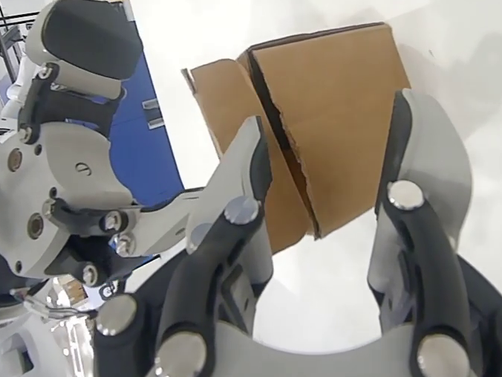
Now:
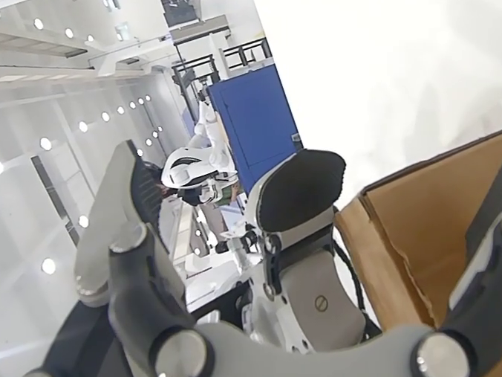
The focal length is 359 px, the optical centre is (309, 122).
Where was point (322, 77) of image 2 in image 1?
[182, 13]
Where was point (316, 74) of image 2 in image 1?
[176, 11]
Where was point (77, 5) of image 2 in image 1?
out of view
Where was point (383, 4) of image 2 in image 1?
out of view
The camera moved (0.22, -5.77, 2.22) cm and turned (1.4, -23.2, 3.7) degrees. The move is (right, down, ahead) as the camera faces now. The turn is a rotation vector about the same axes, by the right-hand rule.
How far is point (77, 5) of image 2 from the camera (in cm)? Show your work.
In image 1: out of view, so can't triangulate
Estimated depth ≈ 598.3 cm
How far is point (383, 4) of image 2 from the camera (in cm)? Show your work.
In image 1: out of view, so can't triangulate
Estimated depth ≈ 23.4 cm
